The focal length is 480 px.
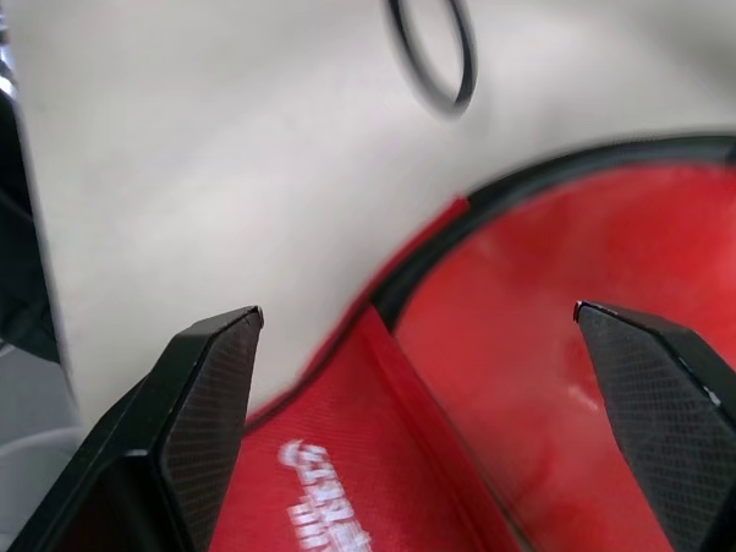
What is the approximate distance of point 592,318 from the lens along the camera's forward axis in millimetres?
99

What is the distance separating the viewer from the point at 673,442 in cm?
7.1

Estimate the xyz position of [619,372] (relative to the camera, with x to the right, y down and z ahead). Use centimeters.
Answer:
(4.6, 1.8, 8.8)

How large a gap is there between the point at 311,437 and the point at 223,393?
80mm

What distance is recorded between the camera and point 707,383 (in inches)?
2.61

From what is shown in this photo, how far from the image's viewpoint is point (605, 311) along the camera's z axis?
9.4cm

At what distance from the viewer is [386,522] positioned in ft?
0.451

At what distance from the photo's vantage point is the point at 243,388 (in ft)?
0.301

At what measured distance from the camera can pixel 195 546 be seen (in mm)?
67

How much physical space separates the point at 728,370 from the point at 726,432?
13 millimetres

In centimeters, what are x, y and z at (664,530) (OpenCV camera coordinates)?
(4.6, 4.0, 7.4)

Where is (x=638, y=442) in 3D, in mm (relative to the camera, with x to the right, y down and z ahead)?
(46, 28, 81)

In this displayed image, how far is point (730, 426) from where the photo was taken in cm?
6.1

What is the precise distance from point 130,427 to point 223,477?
2.2 cm

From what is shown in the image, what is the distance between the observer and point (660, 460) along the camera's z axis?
74 mm

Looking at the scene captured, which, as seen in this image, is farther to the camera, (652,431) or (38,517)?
(652,431)

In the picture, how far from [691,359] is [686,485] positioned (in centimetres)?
1.8

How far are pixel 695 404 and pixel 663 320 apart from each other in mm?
22

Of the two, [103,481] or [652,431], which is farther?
[652,431]

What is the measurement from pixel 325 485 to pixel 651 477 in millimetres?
93
